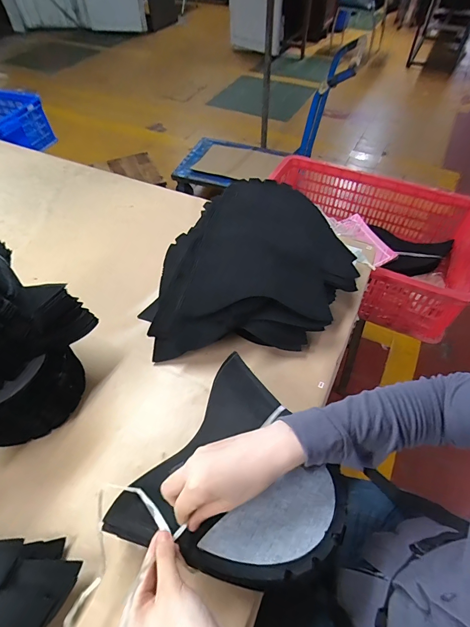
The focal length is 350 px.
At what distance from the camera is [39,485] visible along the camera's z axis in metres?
0.487

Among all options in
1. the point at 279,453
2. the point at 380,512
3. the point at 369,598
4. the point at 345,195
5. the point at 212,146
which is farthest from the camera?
the point at 212,146

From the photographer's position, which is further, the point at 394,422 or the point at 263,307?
the point at 263,307

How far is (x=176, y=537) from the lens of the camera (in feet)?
1.198

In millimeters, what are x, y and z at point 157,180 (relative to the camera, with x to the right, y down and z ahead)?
(-313, -540, 1402)

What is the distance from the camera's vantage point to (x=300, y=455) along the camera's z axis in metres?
0.347

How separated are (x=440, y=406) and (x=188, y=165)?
81.53 inches

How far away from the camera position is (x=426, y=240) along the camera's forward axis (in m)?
1.108

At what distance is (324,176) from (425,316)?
56.4 centimetres

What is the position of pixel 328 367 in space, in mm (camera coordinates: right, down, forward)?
(159, 93, 591)

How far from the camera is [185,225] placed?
80.5 centimetres

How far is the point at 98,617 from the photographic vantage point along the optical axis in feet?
1.305

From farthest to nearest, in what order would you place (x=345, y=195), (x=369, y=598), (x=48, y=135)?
(x=48, y=135)
(x=345, y=195)
(x=369, y=598)

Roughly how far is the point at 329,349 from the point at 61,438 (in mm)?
451

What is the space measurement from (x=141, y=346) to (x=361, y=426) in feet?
1.290

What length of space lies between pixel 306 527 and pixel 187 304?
34.3cm

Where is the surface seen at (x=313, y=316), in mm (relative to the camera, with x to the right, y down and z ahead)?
(129, 5, 571)

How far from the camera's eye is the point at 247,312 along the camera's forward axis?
0.567 m

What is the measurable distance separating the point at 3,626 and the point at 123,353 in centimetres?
35.9

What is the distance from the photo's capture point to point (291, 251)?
0.593m

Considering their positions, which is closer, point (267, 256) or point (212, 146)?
point (267, 256)

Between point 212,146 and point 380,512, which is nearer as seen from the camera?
point 380,512

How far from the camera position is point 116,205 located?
2.767 feet
